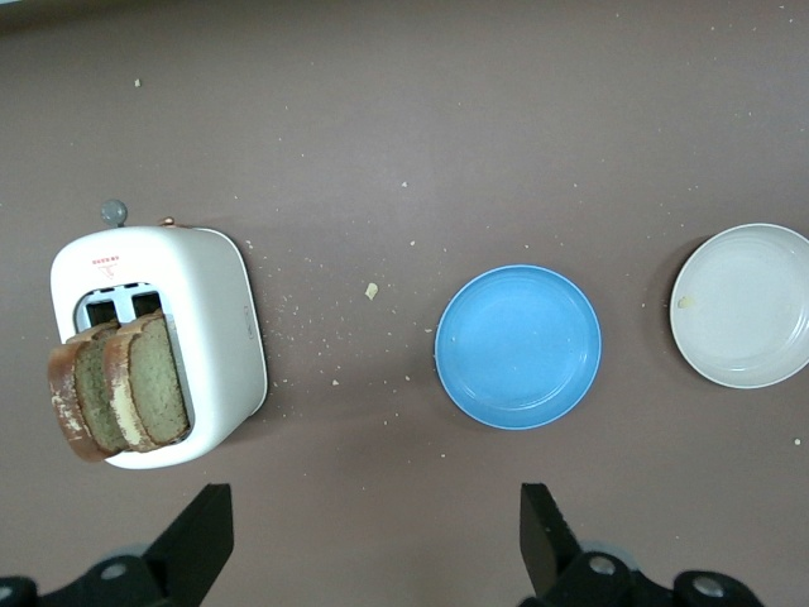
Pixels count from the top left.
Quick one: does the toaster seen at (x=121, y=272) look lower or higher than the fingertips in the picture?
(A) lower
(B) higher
(B) higher
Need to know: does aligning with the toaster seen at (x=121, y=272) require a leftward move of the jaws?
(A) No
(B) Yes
(B) Yes
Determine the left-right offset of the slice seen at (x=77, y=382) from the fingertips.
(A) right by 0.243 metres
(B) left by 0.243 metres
(B) left by 0.243 metres
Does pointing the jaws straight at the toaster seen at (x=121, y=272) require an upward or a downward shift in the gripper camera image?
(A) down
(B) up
(B) up
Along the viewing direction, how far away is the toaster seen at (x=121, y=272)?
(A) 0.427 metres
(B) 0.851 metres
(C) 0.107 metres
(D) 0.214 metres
(A) 0.427 metres
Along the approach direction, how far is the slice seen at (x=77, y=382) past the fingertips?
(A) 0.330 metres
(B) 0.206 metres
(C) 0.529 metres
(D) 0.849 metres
(B) 0.206 metres
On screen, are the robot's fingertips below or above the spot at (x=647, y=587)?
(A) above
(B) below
(A) above
